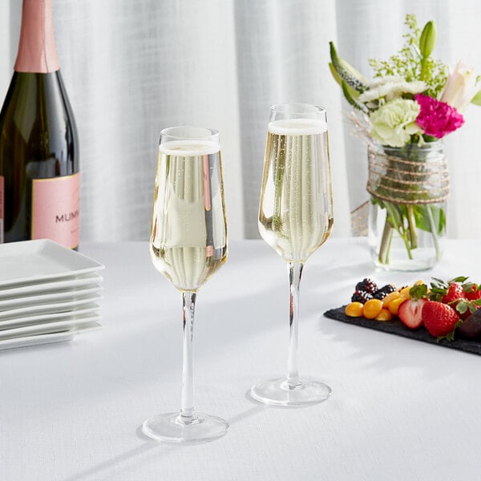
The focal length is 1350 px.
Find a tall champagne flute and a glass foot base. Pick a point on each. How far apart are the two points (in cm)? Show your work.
Tall champagne flute: pixel (188, 254), depth ≈ 99.7 cm
Glass foot base: pixel (183, 428), depth ≈ 104.9 cm
Difference in the image plane ≈ 13.6 cm
Depth difference = 104.9 − 99.7 = 5.2 cm
Straight-line distance = √(difference in the image plane² + depth difference²) = √(13.6² + 5.2²) = 14.6 cm
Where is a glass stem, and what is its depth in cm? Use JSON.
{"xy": [187, 358], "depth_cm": 102.9}
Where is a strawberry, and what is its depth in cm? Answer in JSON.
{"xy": [440, 319], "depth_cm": 123.2}
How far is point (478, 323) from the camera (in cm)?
121.6
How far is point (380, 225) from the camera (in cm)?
149.9
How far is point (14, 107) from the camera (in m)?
1.51
